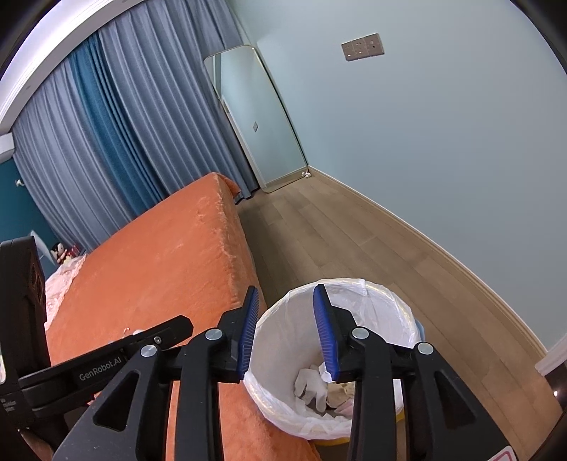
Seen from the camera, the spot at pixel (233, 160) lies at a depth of 1.854 meters.
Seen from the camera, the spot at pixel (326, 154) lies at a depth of 1.550 meters.
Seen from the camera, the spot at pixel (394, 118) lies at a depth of 0.725 meters.
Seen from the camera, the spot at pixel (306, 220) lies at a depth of 1.475 meters.
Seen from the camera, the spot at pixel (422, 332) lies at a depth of 0.242 meters.
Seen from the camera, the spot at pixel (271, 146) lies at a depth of 1.925 meters.
